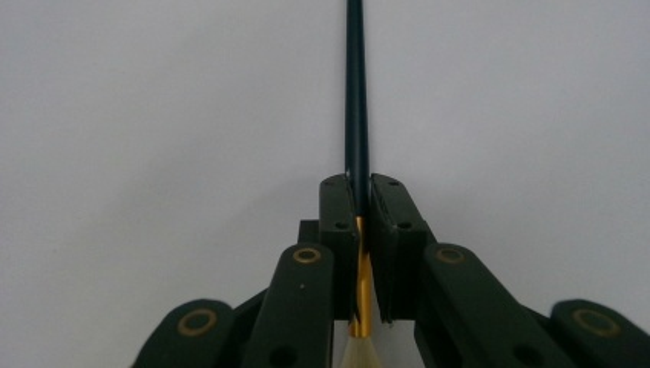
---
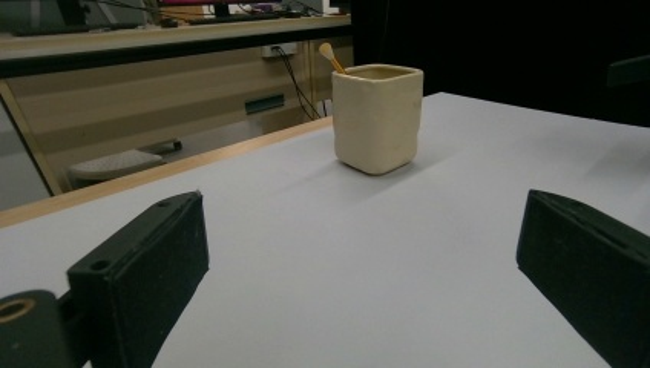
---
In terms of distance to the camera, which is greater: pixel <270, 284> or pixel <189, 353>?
Looks like pixel <270, 284>.
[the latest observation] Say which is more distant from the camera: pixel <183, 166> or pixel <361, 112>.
Pixel <183, 166> is farther.
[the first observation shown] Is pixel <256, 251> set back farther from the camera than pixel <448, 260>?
yes
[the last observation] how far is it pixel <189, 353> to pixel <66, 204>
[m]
Around 0.315 m, point to point.
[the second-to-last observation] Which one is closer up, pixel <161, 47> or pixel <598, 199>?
Pixel <598, 199> sits closer.
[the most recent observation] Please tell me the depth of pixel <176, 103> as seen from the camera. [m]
Estimated at 1.374 m.
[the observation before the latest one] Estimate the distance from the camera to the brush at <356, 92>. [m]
I'd say 0.117 m.
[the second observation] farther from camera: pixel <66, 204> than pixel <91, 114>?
no
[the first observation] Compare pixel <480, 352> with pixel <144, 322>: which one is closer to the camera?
I'd say pixel <480, 352>.
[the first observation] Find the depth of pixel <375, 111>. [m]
0.120 m.
